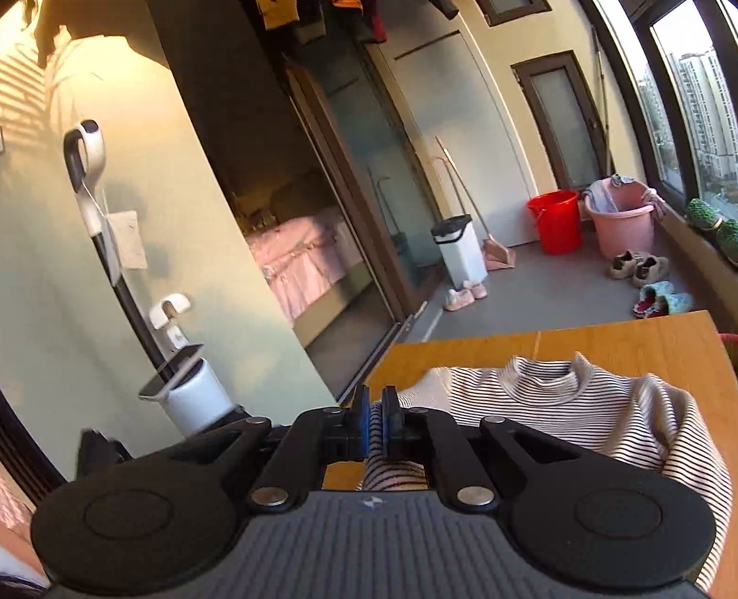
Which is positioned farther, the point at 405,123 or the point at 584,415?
the point at 405,123

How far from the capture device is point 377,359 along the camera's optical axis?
5.229 feet

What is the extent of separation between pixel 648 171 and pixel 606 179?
377mm

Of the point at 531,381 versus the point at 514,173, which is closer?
the point at 531,381

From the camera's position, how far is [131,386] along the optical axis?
0.601 meters

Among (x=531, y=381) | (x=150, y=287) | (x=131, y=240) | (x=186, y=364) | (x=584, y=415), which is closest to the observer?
(x=584, y=415)

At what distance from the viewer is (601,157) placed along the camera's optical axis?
1.714 m

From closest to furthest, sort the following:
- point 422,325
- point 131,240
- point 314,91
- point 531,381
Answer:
point 531,381, point 131,240, point 314,91, point 422,325

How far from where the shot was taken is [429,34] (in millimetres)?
1789

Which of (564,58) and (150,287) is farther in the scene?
(564,58)

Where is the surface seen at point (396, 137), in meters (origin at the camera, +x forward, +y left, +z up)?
(2.246, -0.185, 1.121)

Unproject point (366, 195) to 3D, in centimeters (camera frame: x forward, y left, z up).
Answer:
(164.9, 1.2, 50.2)

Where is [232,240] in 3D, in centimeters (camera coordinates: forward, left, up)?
(89.9, 37.2, 16.3)

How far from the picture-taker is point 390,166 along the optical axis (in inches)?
91.80

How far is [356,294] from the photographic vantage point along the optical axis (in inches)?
99.30

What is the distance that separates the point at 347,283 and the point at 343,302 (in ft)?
0.450

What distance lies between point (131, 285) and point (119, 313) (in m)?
0.075

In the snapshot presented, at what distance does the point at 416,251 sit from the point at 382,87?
46.99 inches

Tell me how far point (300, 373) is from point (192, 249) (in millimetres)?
492

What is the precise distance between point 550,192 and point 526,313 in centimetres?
104.7

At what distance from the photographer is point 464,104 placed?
6.421 ft

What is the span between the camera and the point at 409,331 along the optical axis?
1.753 metres

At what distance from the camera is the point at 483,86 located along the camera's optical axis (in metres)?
1.847
